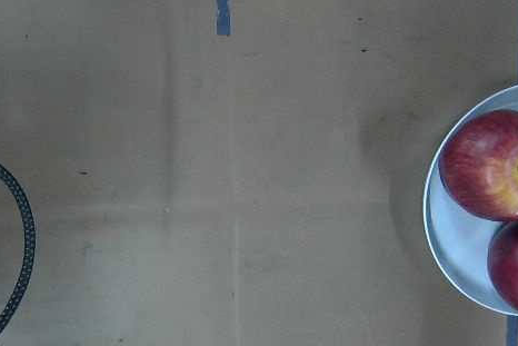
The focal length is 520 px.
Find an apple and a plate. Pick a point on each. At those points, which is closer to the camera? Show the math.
Apple: at (494, 159), depth ≈ 34.3 cm
Plate: at (459, 235), depth ≈ 41.4 cm
Comparison: 34.3 < 41.4
Closer to the camera: apple
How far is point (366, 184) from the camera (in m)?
0.415
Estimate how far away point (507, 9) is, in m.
0.397
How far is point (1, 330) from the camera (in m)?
0.425
